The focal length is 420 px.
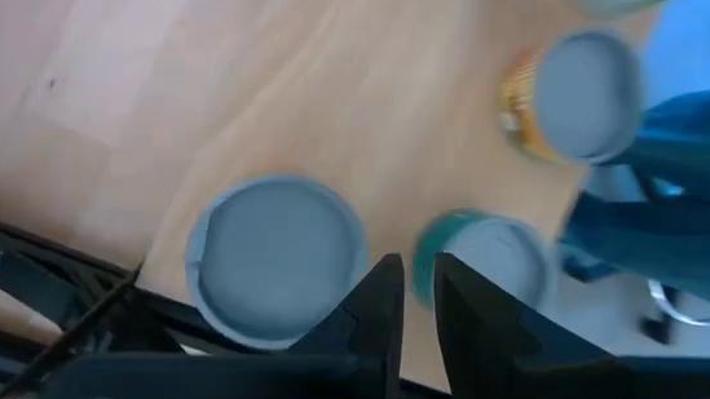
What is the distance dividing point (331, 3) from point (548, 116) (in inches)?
4.69

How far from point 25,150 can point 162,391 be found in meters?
0.246

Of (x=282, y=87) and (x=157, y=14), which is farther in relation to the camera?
(x=157, y=14)

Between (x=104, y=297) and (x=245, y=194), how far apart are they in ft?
0.316

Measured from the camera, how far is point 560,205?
0.787 ft

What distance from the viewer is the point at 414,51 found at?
0.696ft

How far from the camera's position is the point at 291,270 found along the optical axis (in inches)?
6.34

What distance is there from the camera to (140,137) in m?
0.233

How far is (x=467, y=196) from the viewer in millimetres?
229

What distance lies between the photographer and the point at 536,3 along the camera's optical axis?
0.221 metres

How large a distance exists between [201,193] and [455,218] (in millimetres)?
128

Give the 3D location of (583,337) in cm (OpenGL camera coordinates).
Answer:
(73.2, -44.3, -129.7)

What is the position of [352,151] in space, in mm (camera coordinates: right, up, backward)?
(-1, 24, -213)

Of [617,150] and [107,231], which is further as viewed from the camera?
[107,231]

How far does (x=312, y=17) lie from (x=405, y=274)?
138 millimetres

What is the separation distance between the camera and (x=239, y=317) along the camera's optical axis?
0.517ft

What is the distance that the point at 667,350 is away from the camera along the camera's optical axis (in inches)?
51.10

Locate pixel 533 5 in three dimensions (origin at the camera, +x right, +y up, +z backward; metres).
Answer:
(0.097, 0.105, -0.221)

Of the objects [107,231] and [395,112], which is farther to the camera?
[107,231]

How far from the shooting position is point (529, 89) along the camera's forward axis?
0.645ft

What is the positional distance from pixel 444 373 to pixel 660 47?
1416 millimetres
